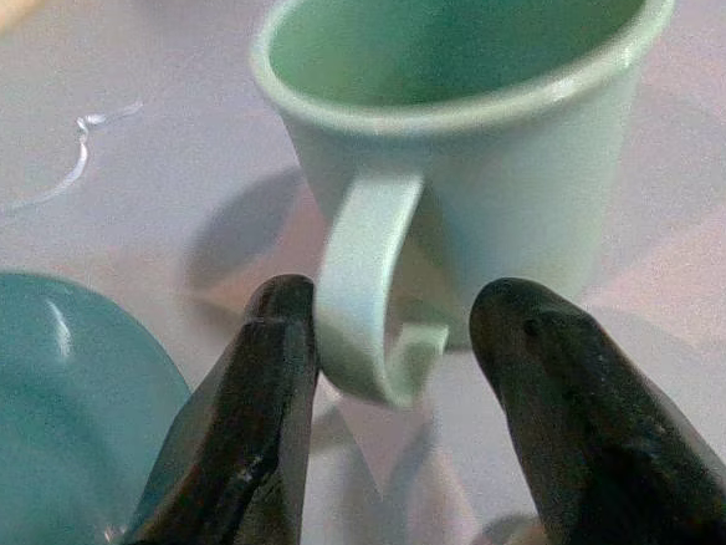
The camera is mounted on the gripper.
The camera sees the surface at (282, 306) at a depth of 85 mm.
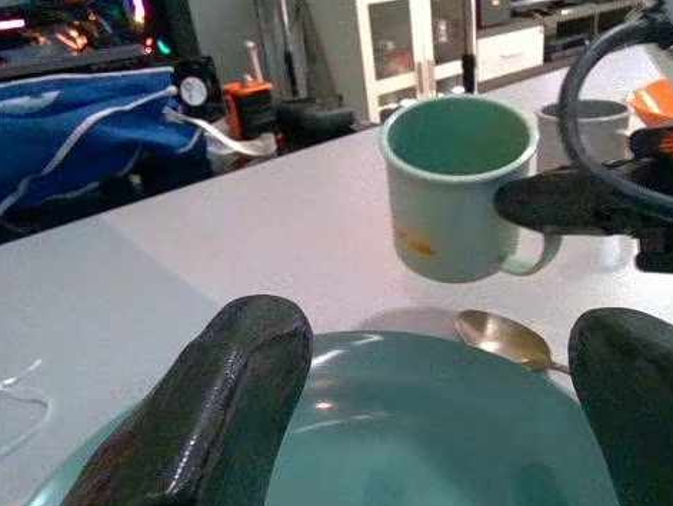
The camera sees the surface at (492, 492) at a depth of 227 mm.
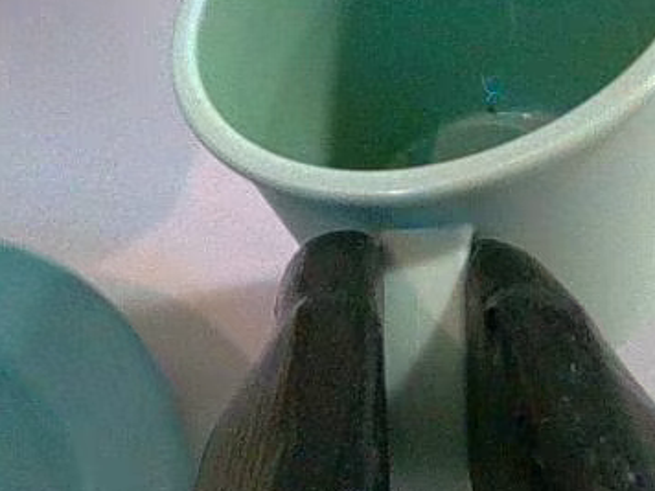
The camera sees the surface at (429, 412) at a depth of 84 mm.
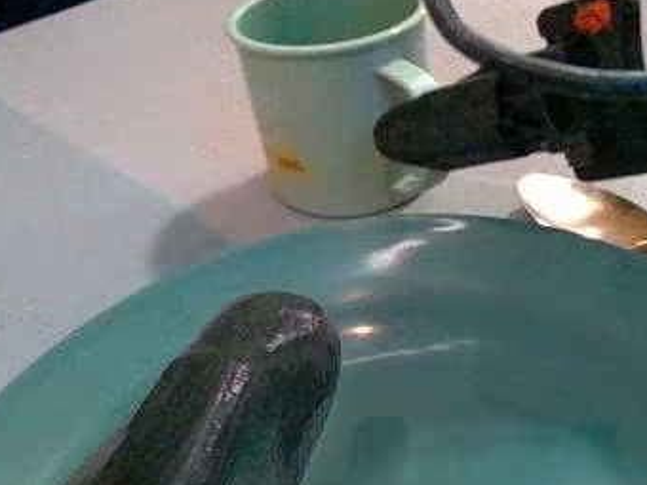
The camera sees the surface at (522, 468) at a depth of 200 mm.
